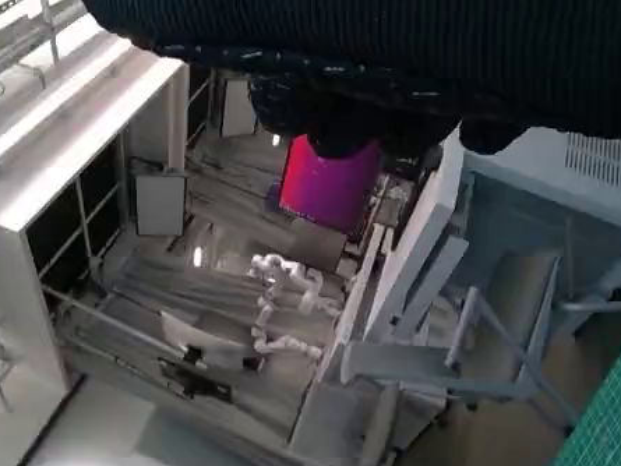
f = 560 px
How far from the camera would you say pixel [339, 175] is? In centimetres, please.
About 196.5 centimetres

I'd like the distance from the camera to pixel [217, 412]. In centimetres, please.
About 423.5 centimetres

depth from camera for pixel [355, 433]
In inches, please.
About 122.6 inches

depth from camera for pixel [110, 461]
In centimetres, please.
About 412.1 centimetres

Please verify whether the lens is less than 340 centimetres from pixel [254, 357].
No

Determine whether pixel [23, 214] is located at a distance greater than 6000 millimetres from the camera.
No

